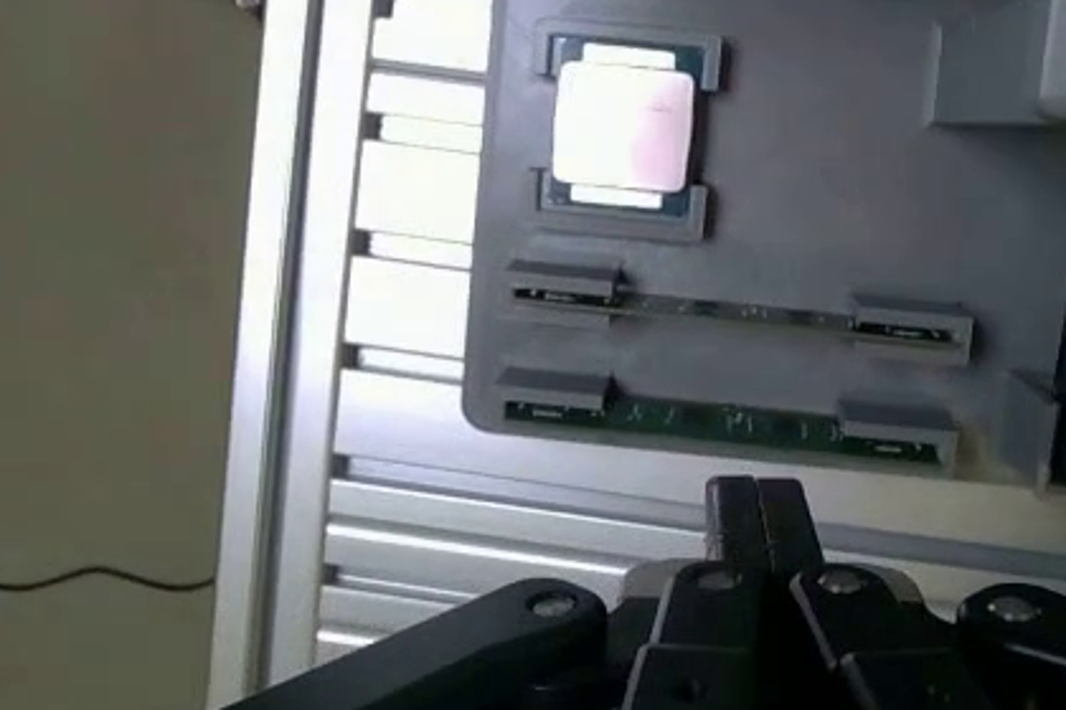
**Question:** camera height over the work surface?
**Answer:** roughly 33.4 centimeters

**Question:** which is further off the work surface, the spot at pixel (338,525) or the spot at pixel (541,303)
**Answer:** the spot at pixel (541,303)

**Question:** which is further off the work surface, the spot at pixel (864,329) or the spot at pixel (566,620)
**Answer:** the spot at pixel (566,620)

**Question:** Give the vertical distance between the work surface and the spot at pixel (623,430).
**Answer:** roughly 2.1 centimeters

